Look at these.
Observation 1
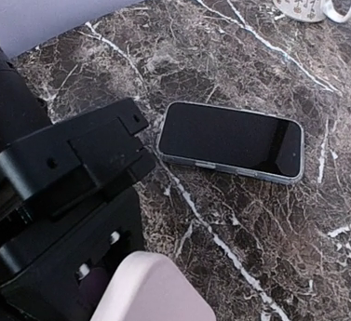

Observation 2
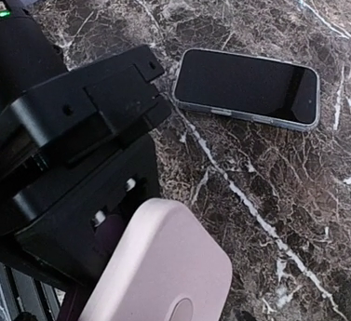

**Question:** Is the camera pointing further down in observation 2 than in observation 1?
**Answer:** yes

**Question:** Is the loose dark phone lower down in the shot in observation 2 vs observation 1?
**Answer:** no

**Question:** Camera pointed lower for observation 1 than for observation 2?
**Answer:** no

